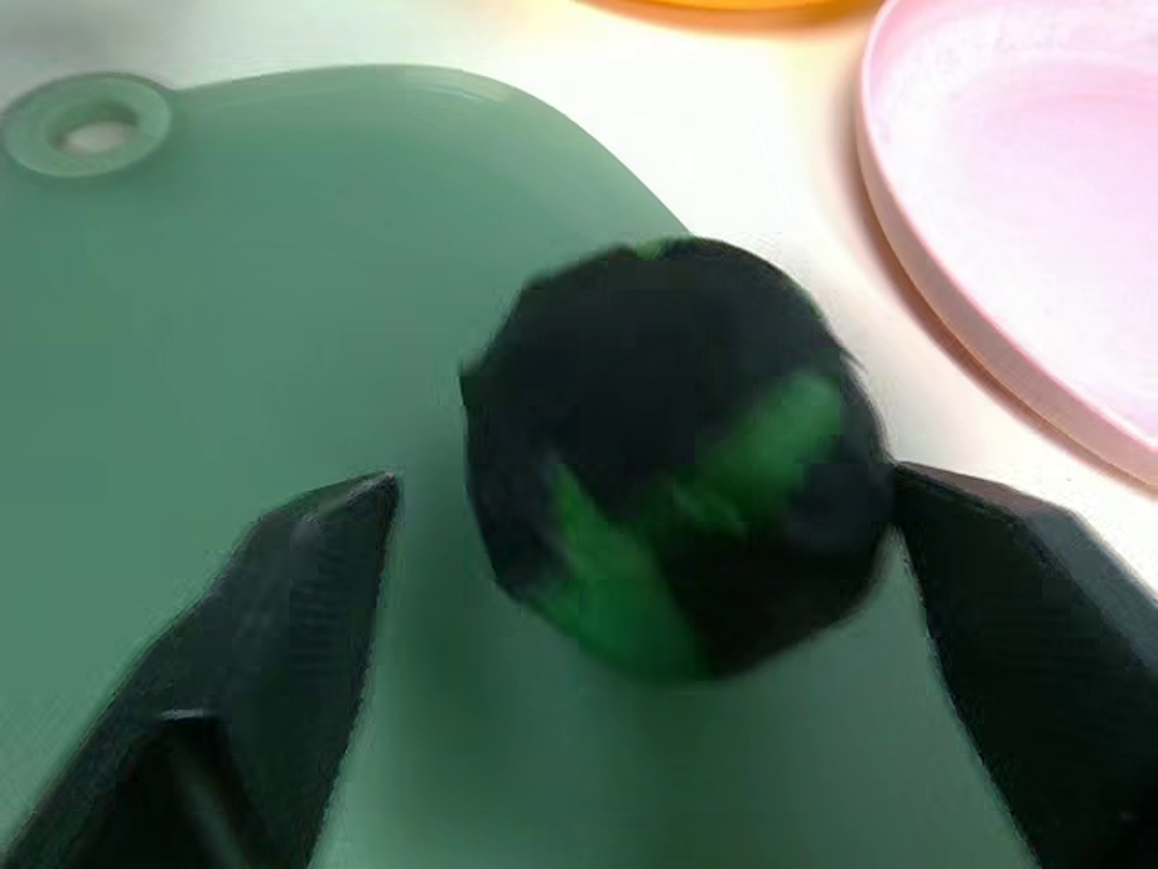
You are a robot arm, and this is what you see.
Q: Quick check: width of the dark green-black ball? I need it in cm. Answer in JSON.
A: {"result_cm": 5}
